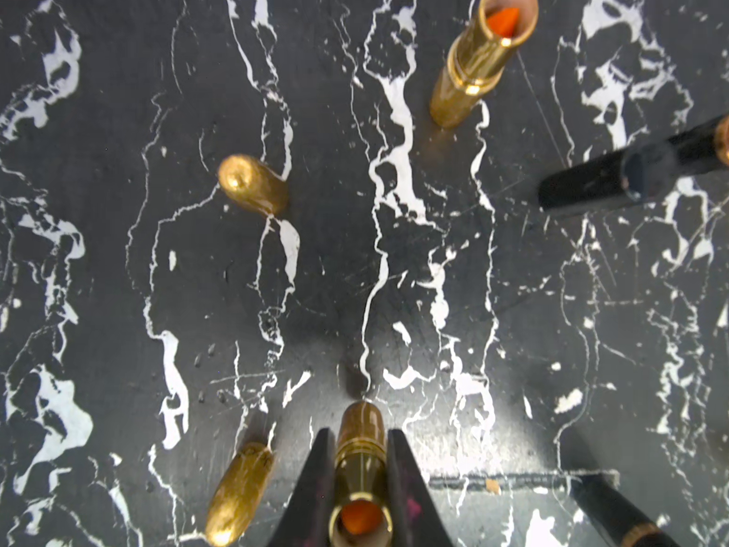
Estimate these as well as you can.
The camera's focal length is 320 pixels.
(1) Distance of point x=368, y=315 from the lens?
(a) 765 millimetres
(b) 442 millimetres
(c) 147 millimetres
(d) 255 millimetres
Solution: c
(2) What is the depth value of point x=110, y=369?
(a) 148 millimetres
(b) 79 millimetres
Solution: a
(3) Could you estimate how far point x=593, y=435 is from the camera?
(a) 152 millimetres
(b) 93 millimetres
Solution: a
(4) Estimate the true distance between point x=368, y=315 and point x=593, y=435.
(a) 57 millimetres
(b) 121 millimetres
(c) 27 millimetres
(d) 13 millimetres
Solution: b
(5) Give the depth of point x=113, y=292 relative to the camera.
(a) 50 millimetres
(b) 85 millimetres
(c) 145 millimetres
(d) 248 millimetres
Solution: c
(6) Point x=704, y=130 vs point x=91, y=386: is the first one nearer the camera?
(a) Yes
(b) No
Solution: a
